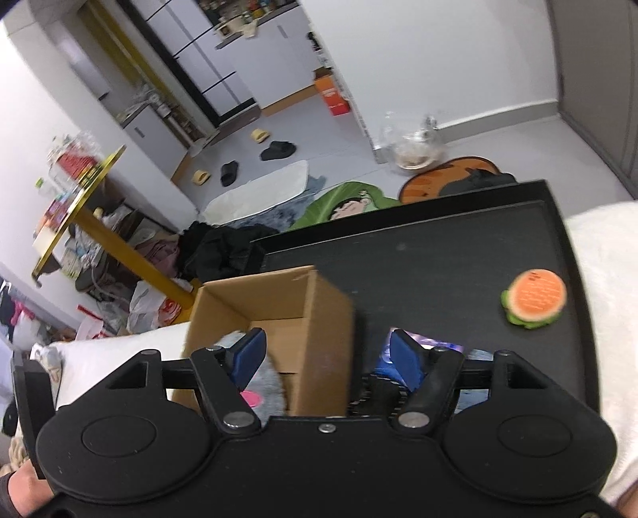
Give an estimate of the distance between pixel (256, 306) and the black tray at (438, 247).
about 22.2cm
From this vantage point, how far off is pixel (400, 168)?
about 114.1cm
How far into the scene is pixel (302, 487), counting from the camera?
about 3.9cm
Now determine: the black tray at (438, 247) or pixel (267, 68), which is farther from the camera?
pixel (267, 68)
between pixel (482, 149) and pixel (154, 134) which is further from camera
pixel (154, 134)
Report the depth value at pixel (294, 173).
about 143.2cm
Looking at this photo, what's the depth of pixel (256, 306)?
about 34.0cm
